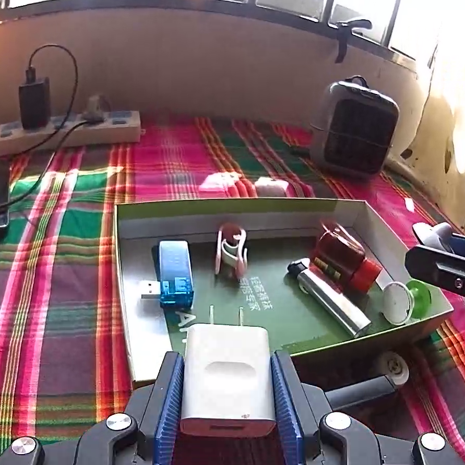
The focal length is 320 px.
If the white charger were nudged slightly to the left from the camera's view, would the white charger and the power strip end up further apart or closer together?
closer together
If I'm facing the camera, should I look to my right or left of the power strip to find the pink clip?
left
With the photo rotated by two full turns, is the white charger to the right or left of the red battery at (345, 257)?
left
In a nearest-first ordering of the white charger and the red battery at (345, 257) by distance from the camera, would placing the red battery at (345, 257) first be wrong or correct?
wrong
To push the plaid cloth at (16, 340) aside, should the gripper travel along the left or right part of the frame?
left
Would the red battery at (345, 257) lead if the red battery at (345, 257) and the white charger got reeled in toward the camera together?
no
